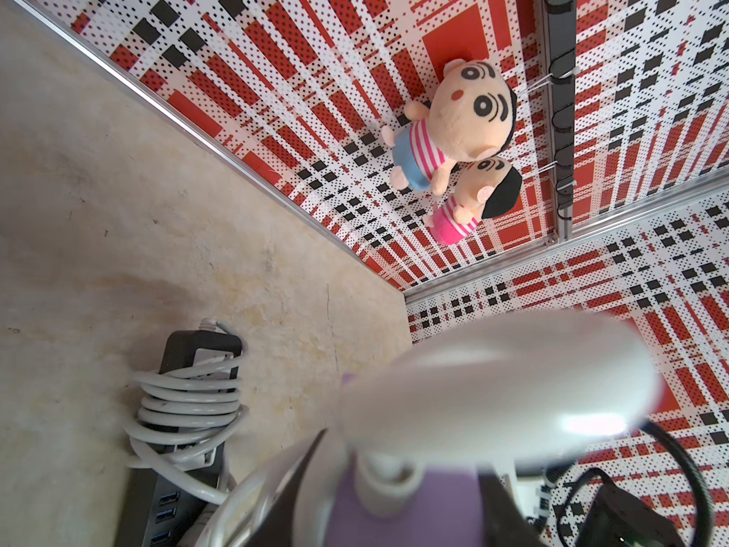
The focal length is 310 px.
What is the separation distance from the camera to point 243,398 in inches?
14.12

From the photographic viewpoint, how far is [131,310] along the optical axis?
29.6 cm

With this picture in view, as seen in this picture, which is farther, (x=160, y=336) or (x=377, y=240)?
(x=377, y=240)

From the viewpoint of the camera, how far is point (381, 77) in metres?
0.424

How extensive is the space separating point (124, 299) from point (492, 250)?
78.1 centimetres

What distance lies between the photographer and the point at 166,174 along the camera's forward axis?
37.0cm

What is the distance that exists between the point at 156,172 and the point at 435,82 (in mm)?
371

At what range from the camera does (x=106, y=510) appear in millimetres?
239

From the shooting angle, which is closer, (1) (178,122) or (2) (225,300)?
(2) (225,300)

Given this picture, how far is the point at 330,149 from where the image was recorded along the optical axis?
528 millimetres

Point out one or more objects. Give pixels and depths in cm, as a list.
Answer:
- black power strip [187, 393]: 24.9 cm

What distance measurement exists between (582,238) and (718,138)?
0.969 ft

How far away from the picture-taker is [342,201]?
0.638 metres

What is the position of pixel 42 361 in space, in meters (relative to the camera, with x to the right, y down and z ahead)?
(-0.225, 0.058, 0.238)

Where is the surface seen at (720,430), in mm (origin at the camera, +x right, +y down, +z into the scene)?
(669, 276, 520)

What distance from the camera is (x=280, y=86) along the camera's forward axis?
43.4 cm

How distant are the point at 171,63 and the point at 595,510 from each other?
0.654 metres

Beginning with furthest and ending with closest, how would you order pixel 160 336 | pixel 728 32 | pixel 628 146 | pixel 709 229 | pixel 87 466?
pixel 709 229
pixel 628 146
pixel 728 32
pixel 160 336
pixel 87 466
